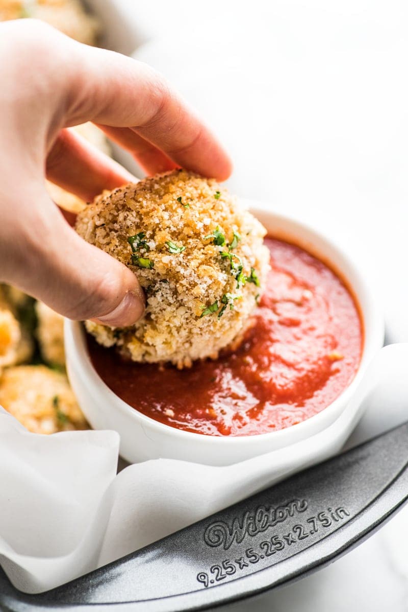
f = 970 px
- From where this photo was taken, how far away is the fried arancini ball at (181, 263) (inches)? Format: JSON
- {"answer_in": 9.7}
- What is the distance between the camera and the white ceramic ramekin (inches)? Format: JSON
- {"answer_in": 10.2}
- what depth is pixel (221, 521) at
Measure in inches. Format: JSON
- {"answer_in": 10.2}
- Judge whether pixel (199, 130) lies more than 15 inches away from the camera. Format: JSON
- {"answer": false}
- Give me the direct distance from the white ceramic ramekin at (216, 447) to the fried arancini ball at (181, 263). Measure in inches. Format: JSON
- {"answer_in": 2.0}
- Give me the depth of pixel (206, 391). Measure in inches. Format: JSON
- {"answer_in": 10.7}
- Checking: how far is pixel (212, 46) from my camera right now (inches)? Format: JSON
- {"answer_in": 13.9}
